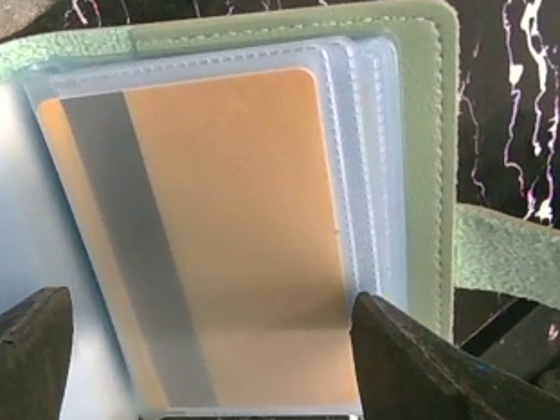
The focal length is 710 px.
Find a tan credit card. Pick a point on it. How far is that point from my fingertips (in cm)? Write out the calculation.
Where the fingertips would meet: pixel (210, 310), depth ~ 14.9 cm
Tan credit card: pixel (198, 182), depth ~ 14.0 cm
Ahead = object depth - fingertip depth = 14.0 - 14.9 = -0.9 cm
Right of the fingertips ~ -0.2 cm
Down from the fingertips ~ -2.6 cm
Straight-line distance = sqrt(ahead**2 + right**2 + down**2) = sqrt((-0.9)**2 + (-0.2)**2 + (-2.6)**2) = 2.8 cm
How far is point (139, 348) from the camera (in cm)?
17.0
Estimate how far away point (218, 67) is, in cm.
12.6
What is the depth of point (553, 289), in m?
0.134
